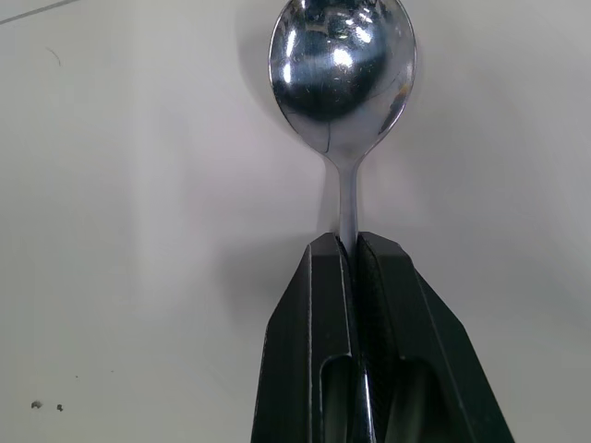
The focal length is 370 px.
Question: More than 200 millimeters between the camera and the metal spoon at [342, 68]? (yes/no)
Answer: no

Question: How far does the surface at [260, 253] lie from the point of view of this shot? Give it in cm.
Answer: 10.7 centimeters

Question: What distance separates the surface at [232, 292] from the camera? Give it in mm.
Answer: 105 millimeters

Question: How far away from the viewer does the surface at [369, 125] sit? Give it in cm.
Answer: 9.9 centimeters

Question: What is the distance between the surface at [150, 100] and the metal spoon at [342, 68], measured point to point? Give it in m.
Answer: 0.066 meters

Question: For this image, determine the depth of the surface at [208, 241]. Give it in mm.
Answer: 109 millimeters

